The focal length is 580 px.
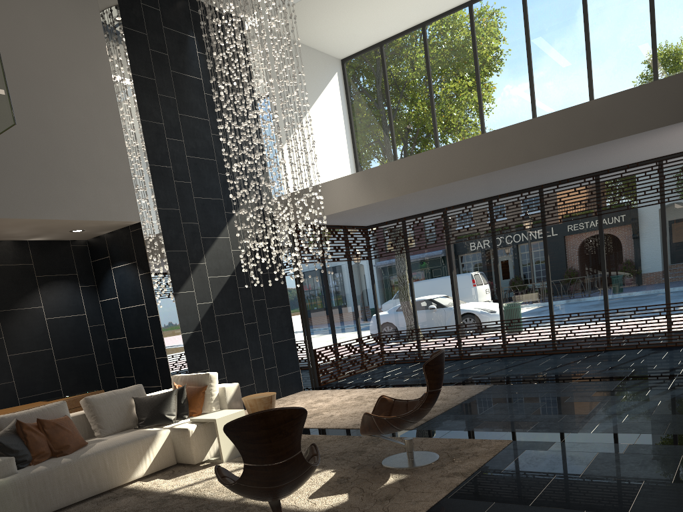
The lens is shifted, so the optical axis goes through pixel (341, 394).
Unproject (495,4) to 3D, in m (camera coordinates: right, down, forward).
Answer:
(2.47, -6.28, 9.26)

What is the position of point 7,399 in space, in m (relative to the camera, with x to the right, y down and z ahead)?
(-4.23, 0.06, 7.27)

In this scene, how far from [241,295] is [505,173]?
13.6 ft

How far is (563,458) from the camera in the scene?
14.5 ft

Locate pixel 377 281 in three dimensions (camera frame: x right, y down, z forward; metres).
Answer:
(0.72, -2.29, 11.63)

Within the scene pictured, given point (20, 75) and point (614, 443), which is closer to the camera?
point (614, 443)

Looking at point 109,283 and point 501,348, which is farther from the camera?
point 501,348

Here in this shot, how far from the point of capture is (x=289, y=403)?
8838mm

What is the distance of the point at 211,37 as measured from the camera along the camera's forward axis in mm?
7778

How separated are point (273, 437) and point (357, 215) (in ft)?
24.4

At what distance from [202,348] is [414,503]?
16.7 ft

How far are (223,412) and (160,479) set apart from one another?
3.12ft

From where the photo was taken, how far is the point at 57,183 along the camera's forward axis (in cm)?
654

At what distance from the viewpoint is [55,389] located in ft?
25.5

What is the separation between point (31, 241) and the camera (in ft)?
24.8

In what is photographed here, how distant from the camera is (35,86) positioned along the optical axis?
20.9ft

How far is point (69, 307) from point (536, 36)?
26.9 feet

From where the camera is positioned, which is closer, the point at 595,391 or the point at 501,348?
the point at 595,391

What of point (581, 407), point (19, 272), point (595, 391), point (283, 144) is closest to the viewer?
point (581, 407)

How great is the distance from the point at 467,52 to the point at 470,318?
14.6ft

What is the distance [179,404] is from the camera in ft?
20.3

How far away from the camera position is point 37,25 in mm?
6389

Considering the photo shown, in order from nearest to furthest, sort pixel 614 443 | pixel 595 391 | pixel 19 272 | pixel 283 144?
pixel 614 443 < pixel 595 391 < pixel 19 272 < pixel 283 144
